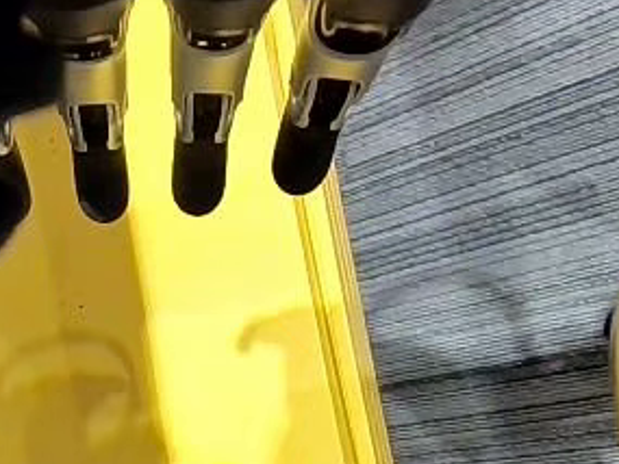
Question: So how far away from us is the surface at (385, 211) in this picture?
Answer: That's 631 mm.

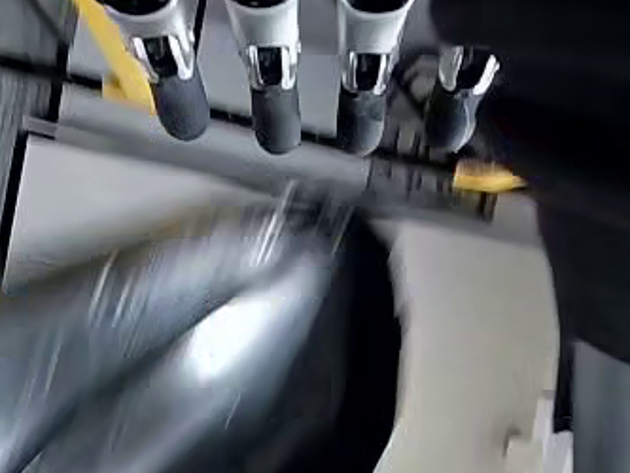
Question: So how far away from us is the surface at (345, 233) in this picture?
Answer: That's 185 mm.

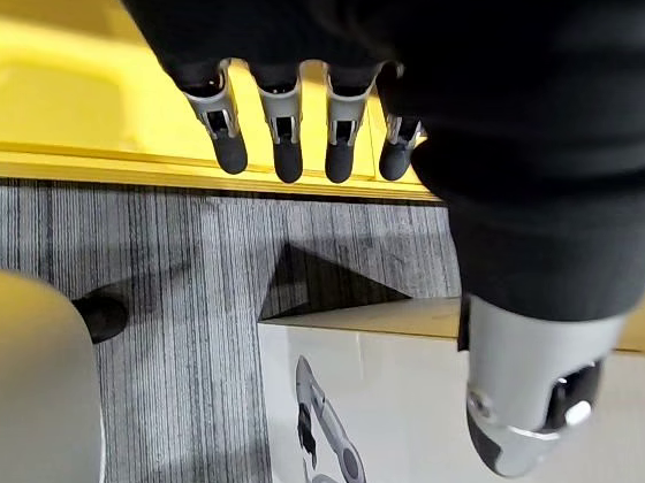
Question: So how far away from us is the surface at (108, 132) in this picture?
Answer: That's 362 mm.

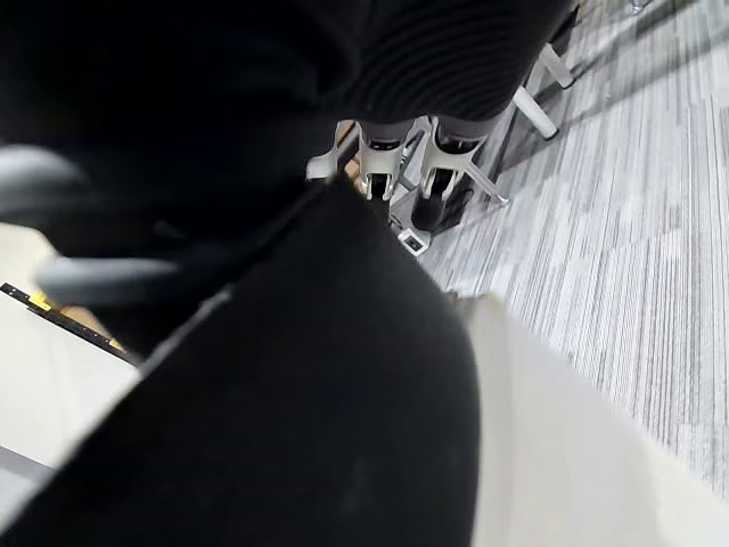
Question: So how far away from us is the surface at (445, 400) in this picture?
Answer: That's 74 mm.

